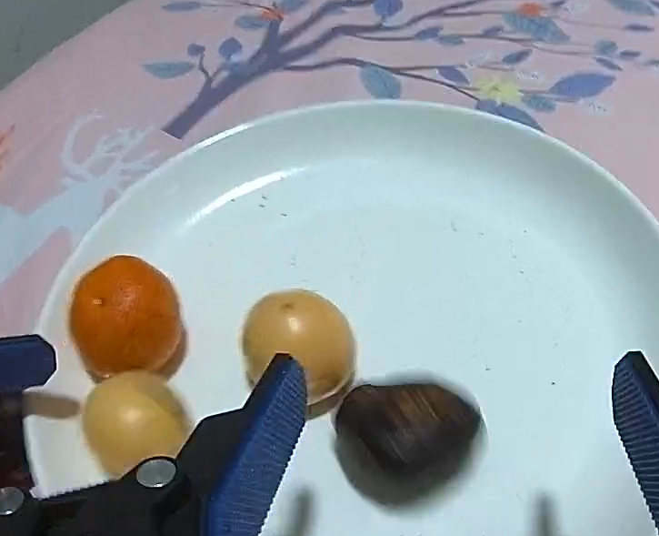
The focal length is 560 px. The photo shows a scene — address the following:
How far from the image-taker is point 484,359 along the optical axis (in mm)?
206

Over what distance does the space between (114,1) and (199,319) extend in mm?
1386

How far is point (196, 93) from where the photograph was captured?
0.381 metres

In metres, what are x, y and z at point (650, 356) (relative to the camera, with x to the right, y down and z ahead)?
(0.114, 0.035, 0.178)

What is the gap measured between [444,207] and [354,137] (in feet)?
0.195

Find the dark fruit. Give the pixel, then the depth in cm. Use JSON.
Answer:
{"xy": [408, 428], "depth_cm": 16.1}

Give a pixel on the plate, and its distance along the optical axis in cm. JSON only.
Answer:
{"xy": [459, 190], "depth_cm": 26.0}

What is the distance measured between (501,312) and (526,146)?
0.272 ft

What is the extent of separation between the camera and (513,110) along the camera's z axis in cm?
32.4

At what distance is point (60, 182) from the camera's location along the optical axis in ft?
1.047

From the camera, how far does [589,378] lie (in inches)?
7.47

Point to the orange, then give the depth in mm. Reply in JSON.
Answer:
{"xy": [126, 312], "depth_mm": 195}

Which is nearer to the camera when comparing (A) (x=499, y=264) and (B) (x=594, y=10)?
(A) (x=499, y=264)

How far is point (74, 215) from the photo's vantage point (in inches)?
11.82

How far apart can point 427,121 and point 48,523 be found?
0.795 feet

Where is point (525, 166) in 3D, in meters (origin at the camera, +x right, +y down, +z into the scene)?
(0.090, -0.047, 0.245)

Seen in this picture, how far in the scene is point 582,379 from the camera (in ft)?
0.623

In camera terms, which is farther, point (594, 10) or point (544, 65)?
point (594, 10)

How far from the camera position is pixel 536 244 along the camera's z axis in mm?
234

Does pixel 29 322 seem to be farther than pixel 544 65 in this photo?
No
